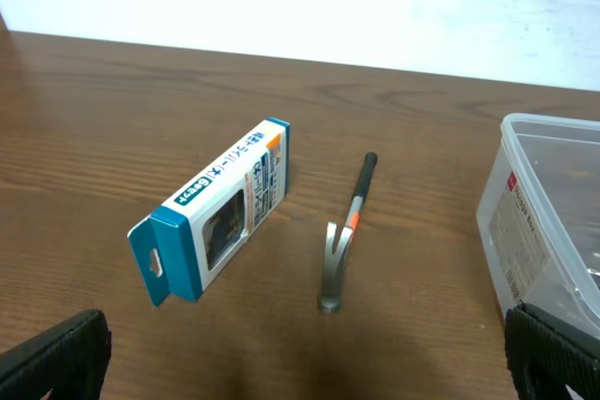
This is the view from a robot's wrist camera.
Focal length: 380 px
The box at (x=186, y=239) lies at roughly 224 millimeters from the camera.
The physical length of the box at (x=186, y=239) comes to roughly 146 millimeters.
